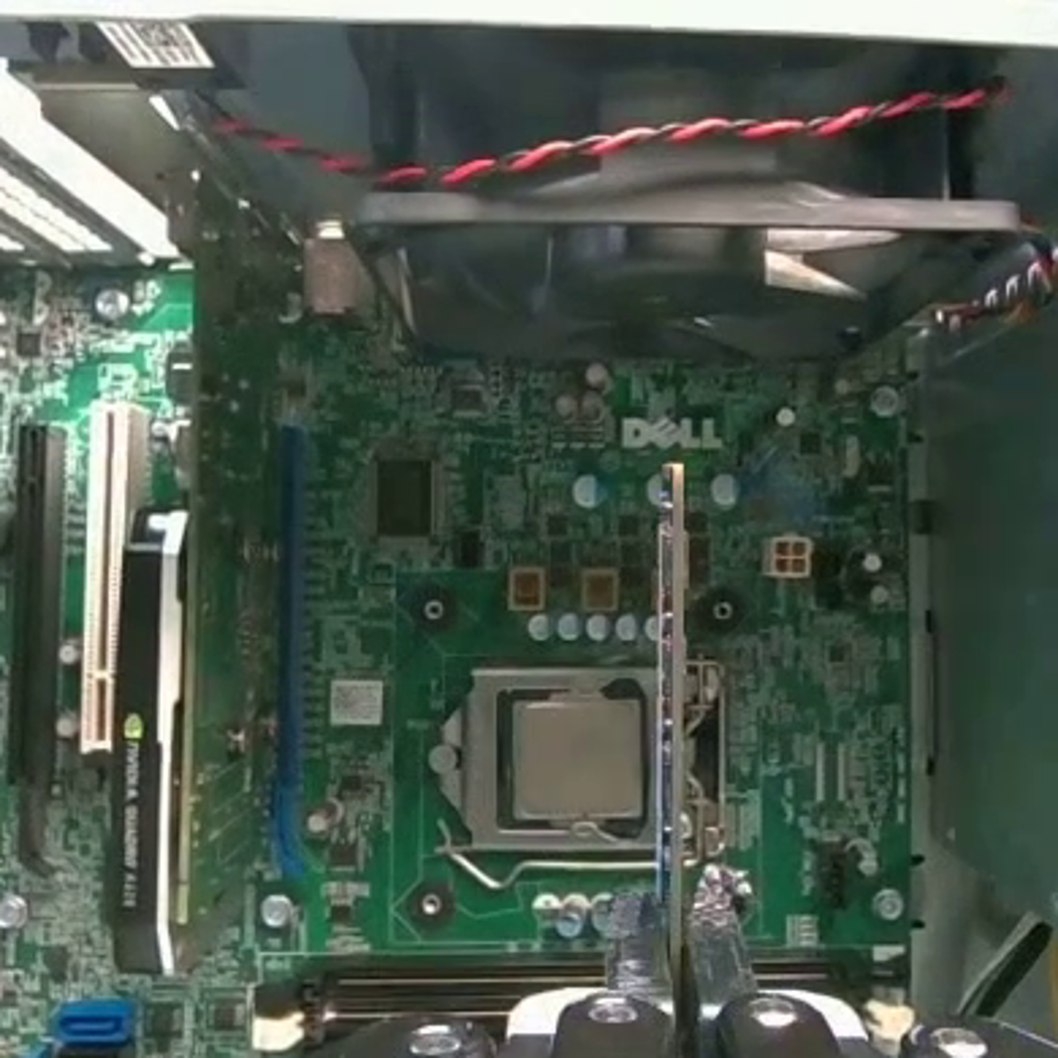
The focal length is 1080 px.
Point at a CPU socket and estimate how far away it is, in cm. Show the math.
Position in the image: (543, 766)
Edges: (542, 668), (542, 850)
Apparent size = 850 - 668 = 182 px
Actual size ~ 4.5 cm
Depth = focal length * actual size / apparent size = 1080 * 4.5 / 182 = 26.7 cm
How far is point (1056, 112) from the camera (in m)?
0.176
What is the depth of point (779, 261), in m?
0.191
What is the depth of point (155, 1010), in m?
0.266
